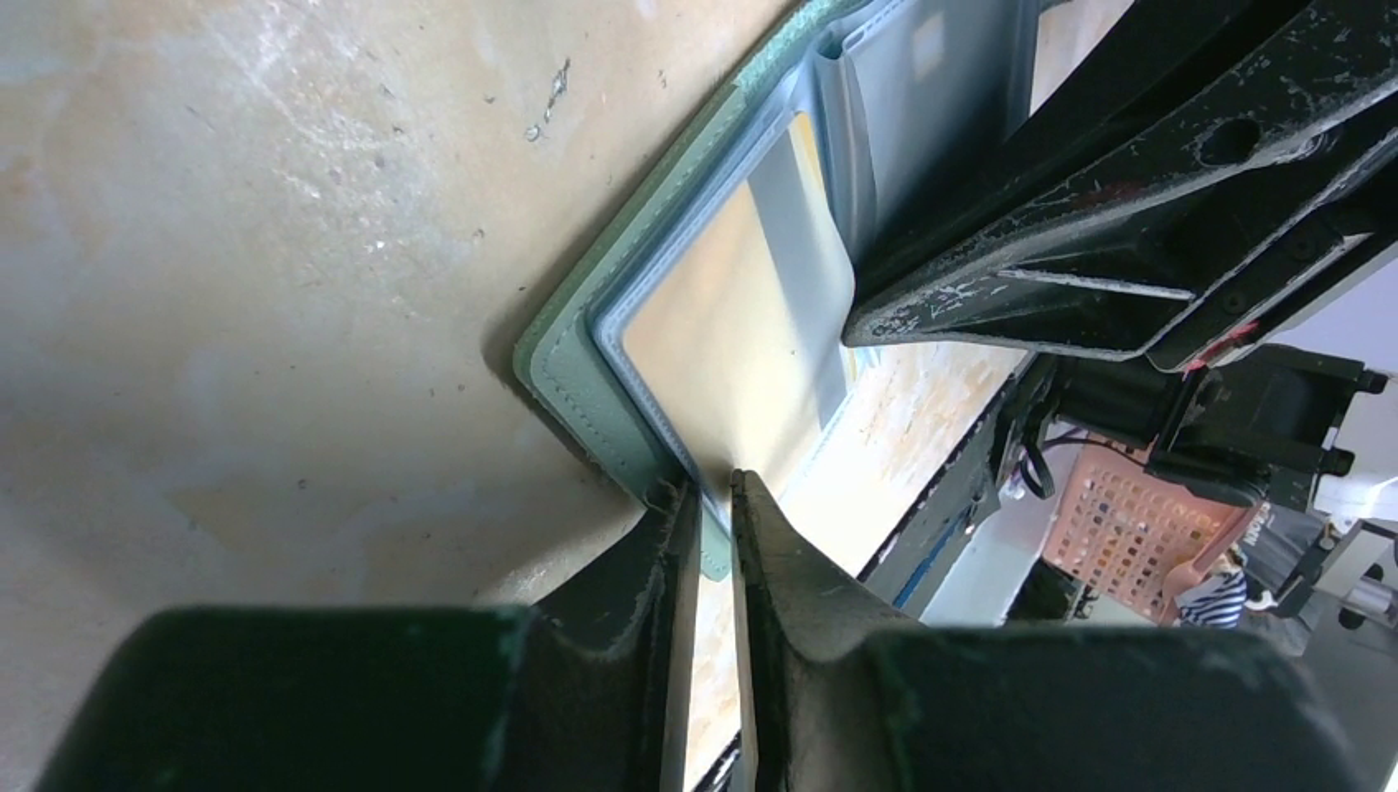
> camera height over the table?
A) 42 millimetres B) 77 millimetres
B
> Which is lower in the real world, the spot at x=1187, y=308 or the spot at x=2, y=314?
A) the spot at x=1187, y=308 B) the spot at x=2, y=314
B
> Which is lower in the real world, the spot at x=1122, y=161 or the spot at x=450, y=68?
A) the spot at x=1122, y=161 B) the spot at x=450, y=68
B
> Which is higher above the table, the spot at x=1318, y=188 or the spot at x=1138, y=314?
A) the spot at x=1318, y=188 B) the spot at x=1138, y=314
A
